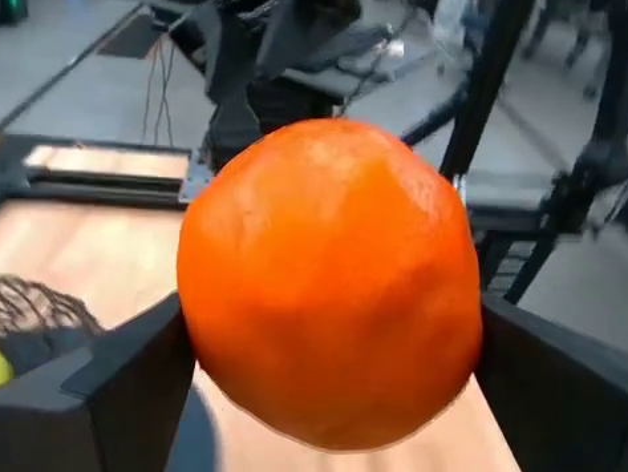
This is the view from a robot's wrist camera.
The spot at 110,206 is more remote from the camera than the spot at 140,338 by 61.8cm.
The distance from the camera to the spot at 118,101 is 287.2cm.
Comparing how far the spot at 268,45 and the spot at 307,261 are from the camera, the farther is the spot at 268,45.
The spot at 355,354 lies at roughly 7.9cm from the camera.
